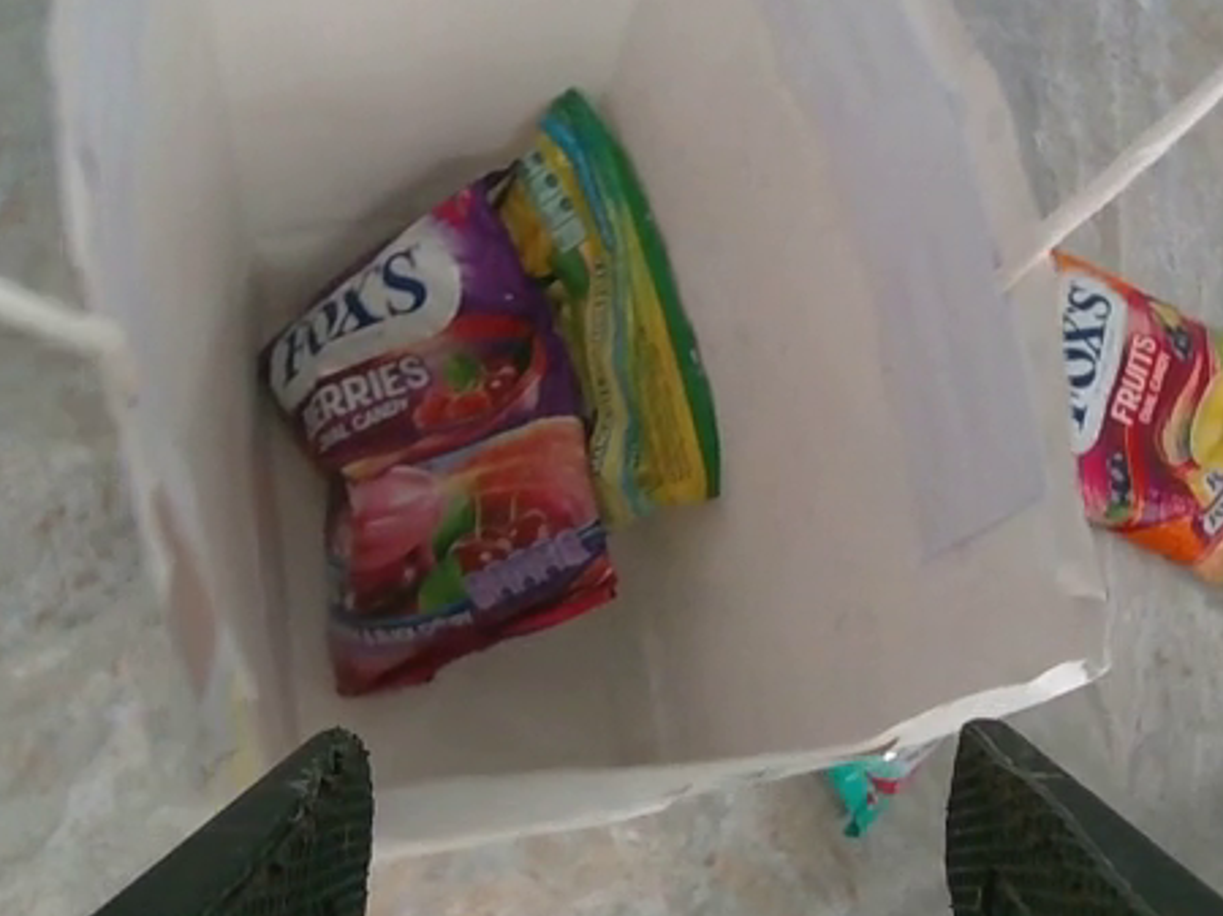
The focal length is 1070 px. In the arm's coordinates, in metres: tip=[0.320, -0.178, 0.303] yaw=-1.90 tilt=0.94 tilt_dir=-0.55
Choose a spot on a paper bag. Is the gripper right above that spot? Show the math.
Paper bag: pixel (868, 164)
Where the gripper would land: (412, 867)
Offset right in the picture ≈ 0.066 m
Offset up in the picture ≈ 0.129 m
Picture right, in the arm's axes = (cos(yaw), sin(yaw)) = (cos(-1.90), sin(-1.90)) = (-0.323, -0.946)
Picture up, in the arm's axes = (-sin(yaw), cos(yaw)) = (0.946, -0.323)
Move = offset right × picture right + offset up × picture up = 0.066 × (-0.323, -0.946) + 0.129 × (0.946, -0.323) = (0.101, -0.104) m
Goal = tip + move = (0.320, -0.178) + (0.101, -0.104) = (0.421, -0.282) m
Distance to move = √(0.101² + (-0.104)²) = 0.145 m
Lined up (within 0.02 m)? 0.145 ≥ 0.02, so no
